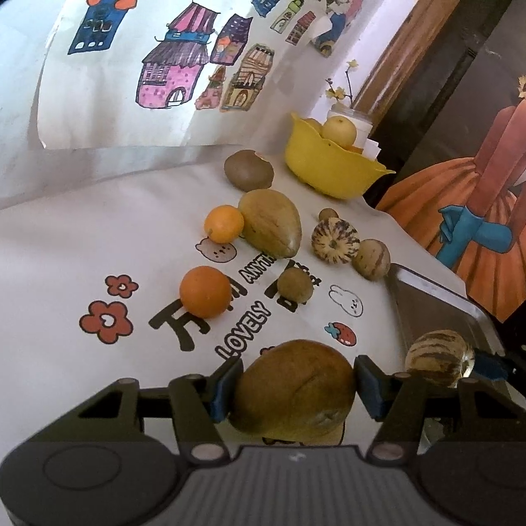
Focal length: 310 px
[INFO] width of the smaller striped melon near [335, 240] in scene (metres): 0.051
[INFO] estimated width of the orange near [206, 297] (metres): 0.033
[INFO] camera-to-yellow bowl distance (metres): 0.482
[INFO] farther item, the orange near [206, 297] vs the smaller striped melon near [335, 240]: smaller striped melon
